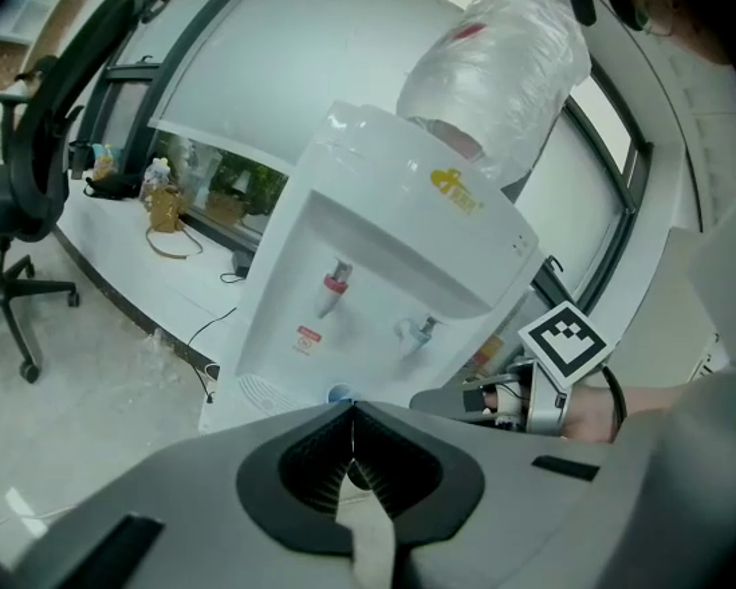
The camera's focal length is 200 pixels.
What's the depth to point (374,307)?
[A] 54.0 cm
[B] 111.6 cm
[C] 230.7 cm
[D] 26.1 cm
D
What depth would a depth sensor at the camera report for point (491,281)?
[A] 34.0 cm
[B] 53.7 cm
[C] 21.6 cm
C
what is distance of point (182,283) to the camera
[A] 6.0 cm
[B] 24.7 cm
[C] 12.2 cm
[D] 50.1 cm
D
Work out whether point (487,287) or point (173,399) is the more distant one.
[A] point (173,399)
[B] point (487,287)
A
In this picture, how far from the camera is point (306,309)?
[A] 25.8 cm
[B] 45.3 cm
A
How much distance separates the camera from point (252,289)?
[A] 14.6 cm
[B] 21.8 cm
B
